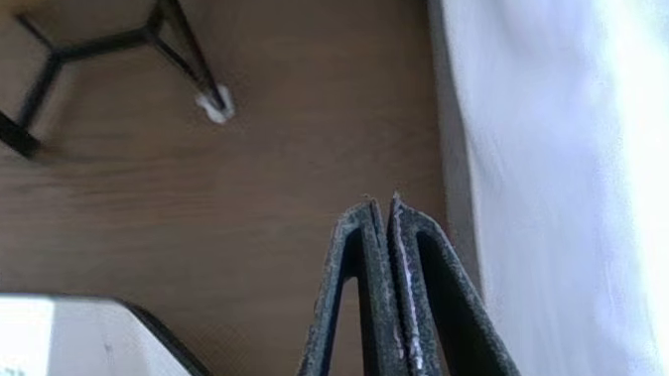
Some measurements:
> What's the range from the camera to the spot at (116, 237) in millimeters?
939
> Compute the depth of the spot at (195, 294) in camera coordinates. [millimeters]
908
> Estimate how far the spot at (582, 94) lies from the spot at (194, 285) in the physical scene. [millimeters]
692
